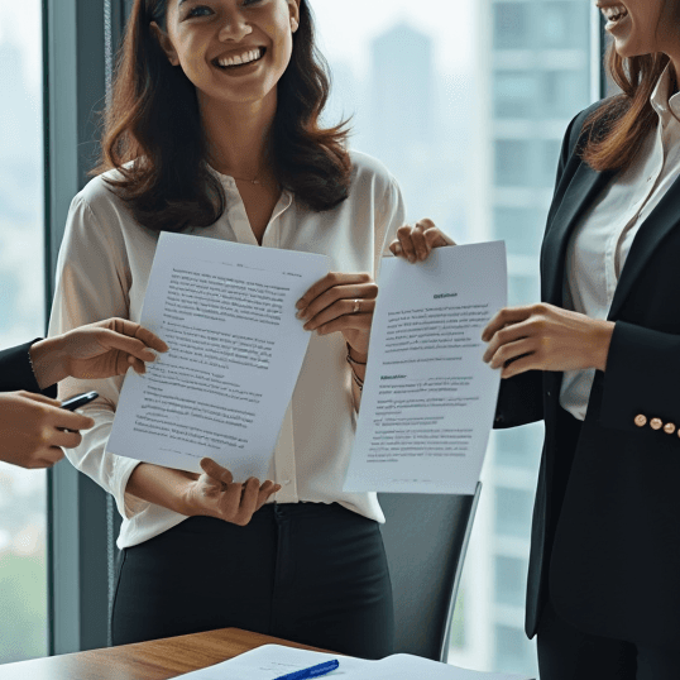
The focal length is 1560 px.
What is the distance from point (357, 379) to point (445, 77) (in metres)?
1.55

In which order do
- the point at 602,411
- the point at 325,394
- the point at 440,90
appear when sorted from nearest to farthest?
1. the point at 602,411
2. the point at 325,394
3. the point at 440,90

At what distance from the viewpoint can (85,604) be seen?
3288 mm

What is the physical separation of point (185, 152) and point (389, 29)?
4.34 ft

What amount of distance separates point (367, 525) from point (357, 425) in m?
0.25

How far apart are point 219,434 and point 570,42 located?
218cm

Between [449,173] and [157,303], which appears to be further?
[449,173]

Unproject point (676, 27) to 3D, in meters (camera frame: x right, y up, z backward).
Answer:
(0.48, 0.45, -2.24)

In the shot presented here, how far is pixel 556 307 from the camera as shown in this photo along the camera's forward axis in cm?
222

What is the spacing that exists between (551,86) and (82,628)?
6.06 feet

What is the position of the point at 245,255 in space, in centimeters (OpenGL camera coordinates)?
(-14, 12, -228)

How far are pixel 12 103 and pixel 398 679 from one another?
5.39ft

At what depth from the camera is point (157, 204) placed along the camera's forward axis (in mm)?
2537

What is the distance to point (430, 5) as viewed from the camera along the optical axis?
3.88 metres

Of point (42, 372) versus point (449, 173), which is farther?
point (449, 173)

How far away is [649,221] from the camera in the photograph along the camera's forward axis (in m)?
2.20

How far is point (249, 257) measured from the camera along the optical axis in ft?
7.47

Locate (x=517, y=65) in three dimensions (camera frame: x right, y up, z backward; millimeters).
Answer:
(462, 715, -4040)

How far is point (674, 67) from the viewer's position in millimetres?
2357

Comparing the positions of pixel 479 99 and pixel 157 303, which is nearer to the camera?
pixel 157 303

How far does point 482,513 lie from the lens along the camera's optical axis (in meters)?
4.15

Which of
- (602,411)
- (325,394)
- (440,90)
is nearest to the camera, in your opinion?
(602,411)

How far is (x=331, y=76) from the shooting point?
2.78 m
